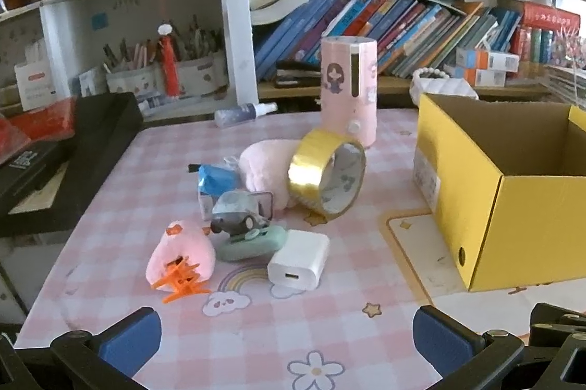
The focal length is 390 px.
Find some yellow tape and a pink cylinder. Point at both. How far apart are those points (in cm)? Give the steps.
Yellow tape: at (328, 151), depth ≈ 38.9 cm
Pink cylinder: at (349, 60), depth ≈ 50.7 cm
Difference across the image ≈ 15.8 cm
Depth difference = 50.7 − 38.9 = 11.8 cm
Distance = √(difference across the image² + depth difference²) = √(15.8² + 11.8²) = 19.7 cm
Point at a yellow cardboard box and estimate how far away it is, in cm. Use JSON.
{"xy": [534, 193], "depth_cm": 27.3}
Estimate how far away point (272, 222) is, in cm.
43.5
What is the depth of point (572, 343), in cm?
7.6
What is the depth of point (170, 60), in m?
0.666
